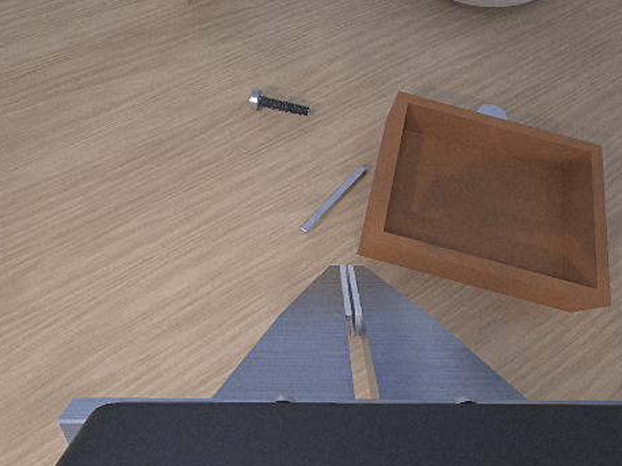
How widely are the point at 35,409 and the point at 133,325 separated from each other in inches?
2.42

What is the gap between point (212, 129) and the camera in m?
0.25

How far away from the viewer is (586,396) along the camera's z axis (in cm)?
21.2

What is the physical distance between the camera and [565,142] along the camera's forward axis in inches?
9.47

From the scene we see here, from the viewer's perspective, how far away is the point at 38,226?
0.22m

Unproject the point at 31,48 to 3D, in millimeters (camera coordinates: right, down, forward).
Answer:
(-213, -141, 265)

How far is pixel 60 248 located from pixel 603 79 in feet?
1.48

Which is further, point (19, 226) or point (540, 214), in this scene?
point (540, 214)

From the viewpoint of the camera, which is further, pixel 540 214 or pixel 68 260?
pixel 540 214

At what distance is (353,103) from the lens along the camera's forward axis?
0.898 feet

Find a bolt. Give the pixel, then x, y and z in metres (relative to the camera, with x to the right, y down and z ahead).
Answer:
(275,104), at (-0.026, -0.094, 0.255)

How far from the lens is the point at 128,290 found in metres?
0.21

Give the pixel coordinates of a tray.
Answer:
(489,205)

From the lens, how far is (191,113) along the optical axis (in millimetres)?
257

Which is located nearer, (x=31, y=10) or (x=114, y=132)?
(x=114, y=132)

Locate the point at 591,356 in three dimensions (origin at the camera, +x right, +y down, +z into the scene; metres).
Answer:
(0.179, 0.079, 0.221)

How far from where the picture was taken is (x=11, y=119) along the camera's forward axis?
242 mm

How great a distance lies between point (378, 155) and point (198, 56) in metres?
0.16

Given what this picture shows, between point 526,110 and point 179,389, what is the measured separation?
12.96 inches
